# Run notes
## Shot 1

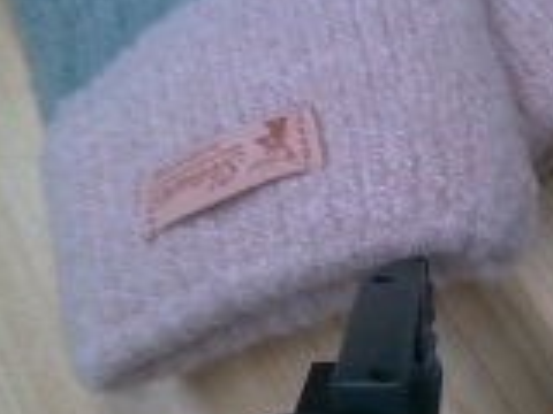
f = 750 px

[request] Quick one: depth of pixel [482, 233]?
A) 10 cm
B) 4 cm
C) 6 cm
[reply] A
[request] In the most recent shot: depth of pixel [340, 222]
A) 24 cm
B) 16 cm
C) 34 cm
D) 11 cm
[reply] D
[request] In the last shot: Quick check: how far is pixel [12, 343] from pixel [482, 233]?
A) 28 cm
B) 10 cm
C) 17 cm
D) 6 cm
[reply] B
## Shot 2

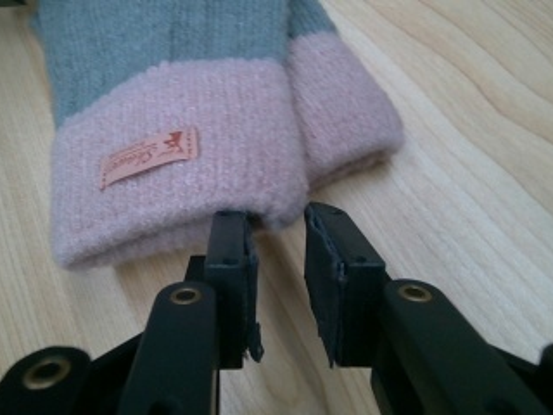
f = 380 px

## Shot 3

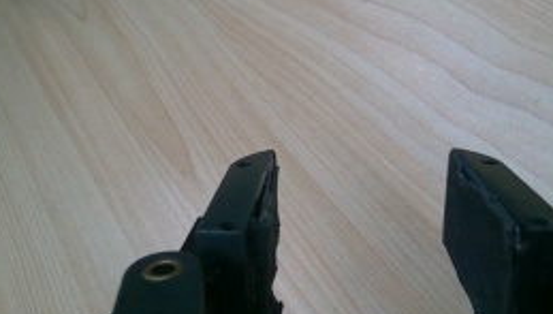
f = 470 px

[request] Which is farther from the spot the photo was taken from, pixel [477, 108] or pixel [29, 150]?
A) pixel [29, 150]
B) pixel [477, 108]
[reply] A
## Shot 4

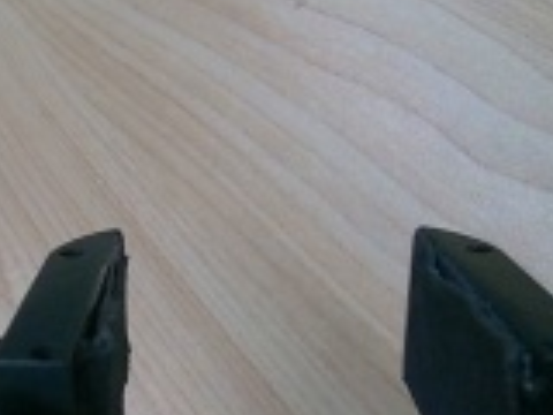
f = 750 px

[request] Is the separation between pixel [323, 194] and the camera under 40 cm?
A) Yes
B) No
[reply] A
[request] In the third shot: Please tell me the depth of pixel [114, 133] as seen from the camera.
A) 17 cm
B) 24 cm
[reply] B
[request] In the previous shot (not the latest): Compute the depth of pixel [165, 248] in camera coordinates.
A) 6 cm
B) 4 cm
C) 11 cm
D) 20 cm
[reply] D
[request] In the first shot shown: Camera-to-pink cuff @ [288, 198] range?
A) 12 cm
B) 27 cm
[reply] A
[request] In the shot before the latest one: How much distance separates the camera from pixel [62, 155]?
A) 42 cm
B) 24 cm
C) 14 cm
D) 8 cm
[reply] B
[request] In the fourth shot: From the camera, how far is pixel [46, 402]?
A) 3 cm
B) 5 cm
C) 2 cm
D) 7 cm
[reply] D
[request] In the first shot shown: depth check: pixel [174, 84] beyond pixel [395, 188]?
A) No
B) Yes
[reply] B
